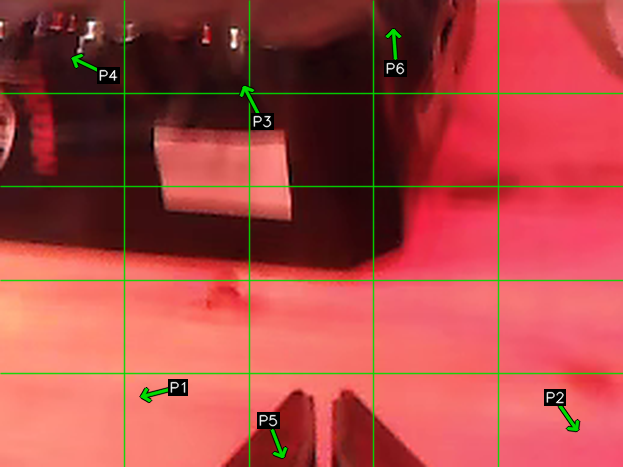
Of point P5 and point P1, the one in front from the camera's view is point P5.
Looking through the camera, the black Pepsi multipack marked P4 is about 470 mm away.
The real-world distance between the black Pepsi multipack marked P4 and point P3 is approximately 80 mm.
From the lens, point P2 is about 413 mm away.
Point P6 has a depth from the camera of 468 mm.
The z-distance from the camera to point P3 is 450 mm.
